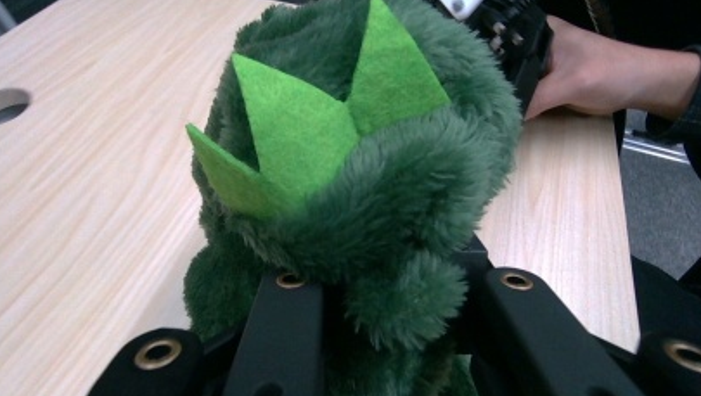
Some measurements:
From the camera's viewpoint, the closer of the spot at pixel (634,87) and the spot at pixel (682,177) is the spot at pixel (634,87).
Weighing the spot at pixel (191,248) against the spot at pixel (392,204) for camera distance, the nearer is the spot at pixel (392,204).
The spot at pixel (63,121) has a depth from the camera of 31.3 centimetres.
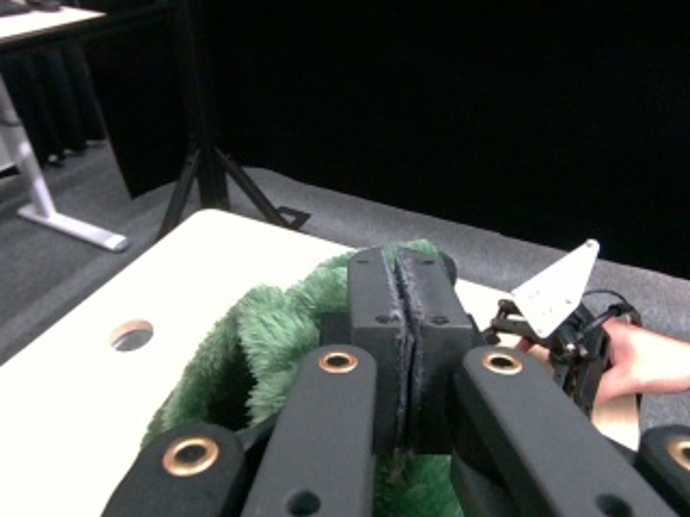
From the camera's viewpoint, the closer of the spot at pixel (384,192) and the spot at pixel (678,210) is the spot at pixel (678,210).
Weighing the spot at pixel (609,160) against the spot at pixel (167,229) for camera distance, the nearer is the spot at pixel (609,160).
The spot at pixel (486,496) has a depth from the camera of 6.4 centimetres.
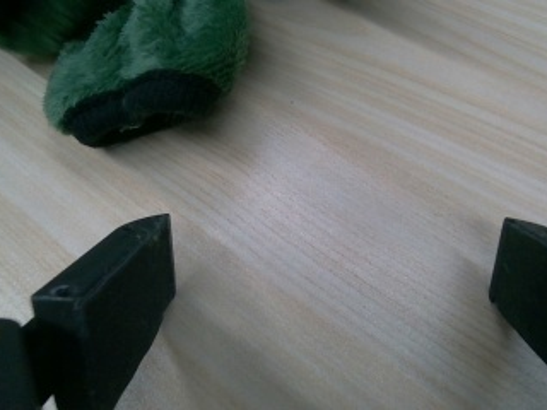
From the camera's viewpoint, the closer of the spot at pixel (510,294) and the spot at pixel (190,315) is the spot at pixel (510,294).
Weighing the spot at pixel (424,320) against the spot at pixel (510,53) for camera distance, the nearer is the spot at pixel (424,320).
The spot at pixel (387,301) has a depth from the camera of 9.8 centimetres.
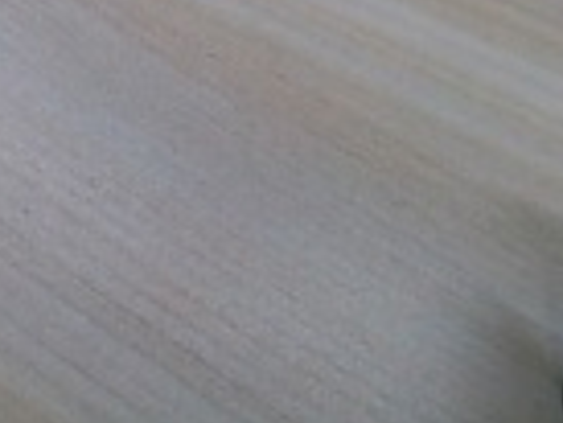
The spot at pixel (330,232) has a depth from the camera of 11.2 centimetres.
